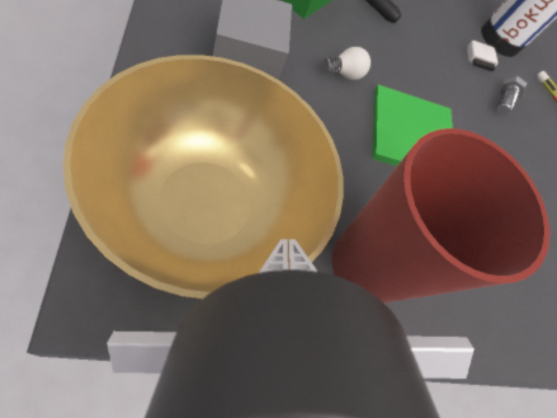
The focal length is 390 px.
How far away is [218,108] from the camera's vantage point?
10.00 inches

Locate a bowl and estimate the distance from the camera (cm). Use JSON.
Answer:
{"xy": [199, 172], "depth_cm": 25.5}

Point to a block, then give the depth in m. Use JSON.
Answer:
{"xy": [254, 31], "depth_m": 0.258}

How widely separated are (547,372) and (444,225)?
14.0cm

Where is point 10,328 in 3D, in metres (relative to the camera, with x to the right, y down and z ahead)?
(-0.552, 0.246, 0.815)

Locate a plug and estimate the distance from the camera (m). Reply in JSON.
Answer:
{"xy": [380, 1], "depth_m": 0.371}

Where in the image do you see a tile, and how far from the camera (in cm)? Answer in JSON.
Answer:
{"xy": [402, 122], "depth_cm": 32.0}

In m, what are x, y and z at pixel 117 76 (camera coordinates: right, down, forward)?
(-0.085, -0.070, 0.208)

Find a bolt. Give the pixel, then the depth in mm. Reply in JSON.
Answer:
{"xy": [510, 94], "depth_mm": 365}

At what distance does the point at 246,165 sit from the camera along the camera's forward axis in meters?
0.264

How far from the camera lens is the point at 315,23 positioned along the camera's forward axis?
351mm

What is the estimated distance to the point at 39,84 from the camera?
105.5cm

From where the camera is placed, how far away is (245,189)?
259 millimetres

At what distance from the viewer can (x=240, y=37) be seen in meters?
0.253

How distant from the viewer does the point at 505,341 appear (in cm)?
27.2

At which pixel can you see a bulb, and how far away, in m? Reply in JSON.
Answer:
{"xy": [349, 64], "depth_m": 0.313}

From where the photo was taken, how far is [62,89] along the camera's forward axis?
1067 millimetres
